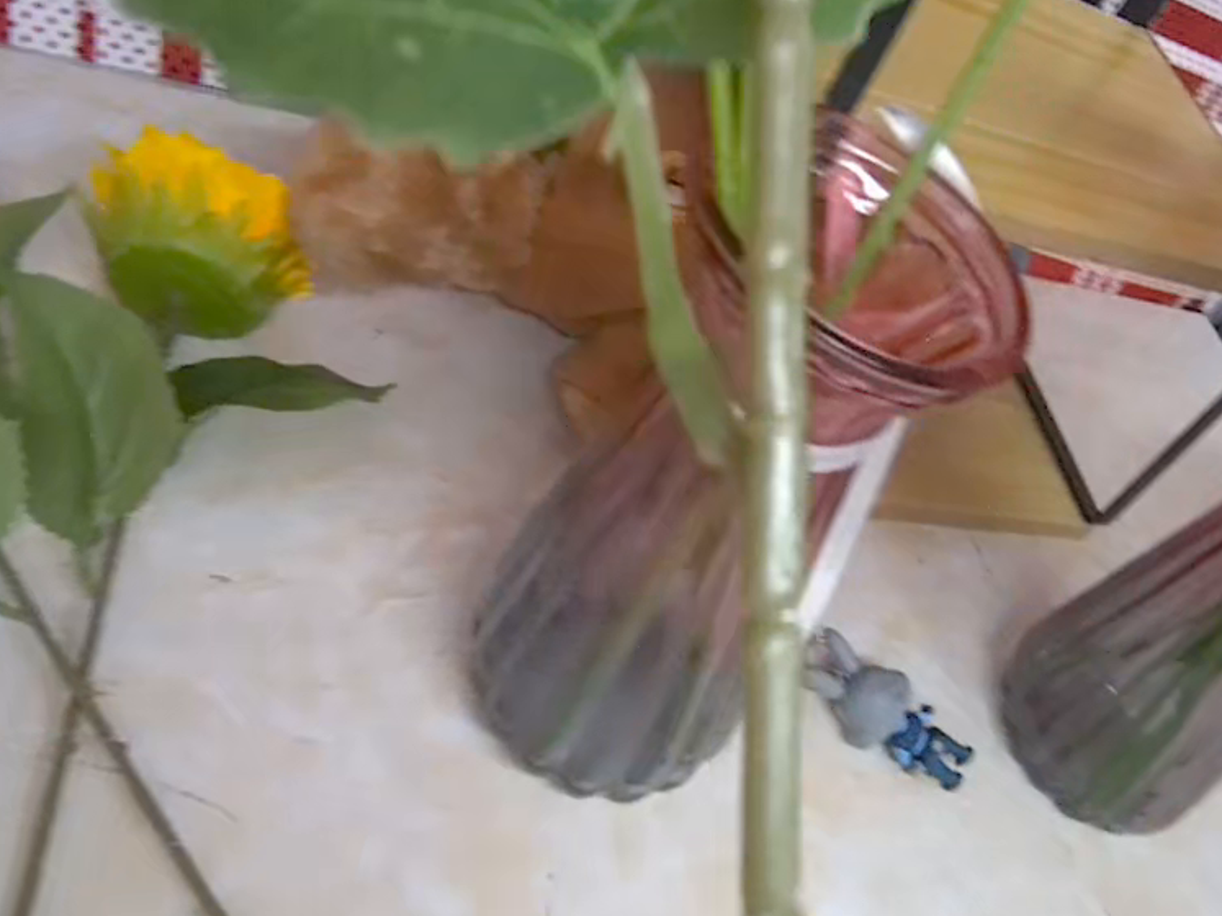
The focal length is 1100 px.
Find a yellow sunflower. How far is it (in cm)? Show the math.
Position in the image: (187, 211)
Edges: (106, 262), (287, 201)
Size in pixels = √((287 − 106)² + (262 − 201)²) = 191 px
Physical size ≈ 6.8 cm
Distance from the camera = focal length × physical size ÷ size in pixels = 1100 × 6.8 ÷ 191 = 39.2 cm
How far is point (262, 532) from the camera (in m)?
0.400
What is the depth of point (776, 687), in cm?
6.6
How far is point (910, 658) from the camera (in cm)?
51.2
